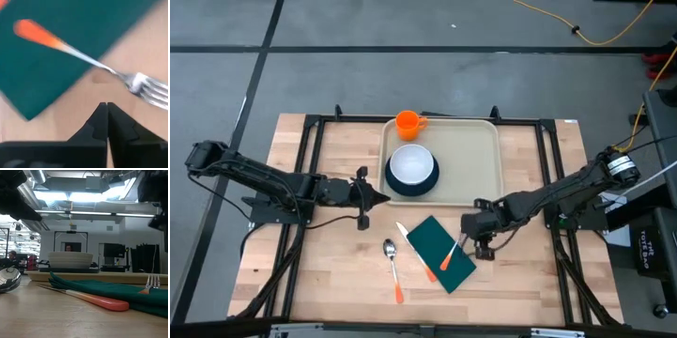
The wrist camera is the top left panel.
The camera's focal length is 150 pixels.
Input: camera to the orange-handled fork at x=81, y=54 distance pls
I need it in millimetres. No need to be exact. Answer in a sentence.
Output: The depth at the orange-handled fork at x=81, y=54 is 159 millimeters.
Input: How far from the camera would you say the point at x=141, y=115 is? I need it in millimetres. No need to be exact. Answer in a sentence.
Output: From the lens, the point at x=141, y=115 is about 151 millimeters away.
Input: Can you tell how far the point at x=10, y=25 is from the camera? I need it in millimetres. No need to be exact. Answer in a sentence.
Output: Looking through the camera, the point at x=10, y=25 is about 172 millimeters away.
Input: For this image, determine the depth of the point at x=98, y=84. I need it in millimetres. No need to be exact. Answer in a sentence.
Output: Along the camera's viewing axis, the point at x=98, y=84 is 158 millimeters out.
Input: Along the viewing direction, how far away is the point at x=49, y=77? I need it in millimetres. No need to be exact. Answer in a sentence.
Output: The camera sees the point at x=49, y=77 at a depth of 167 millimeters.
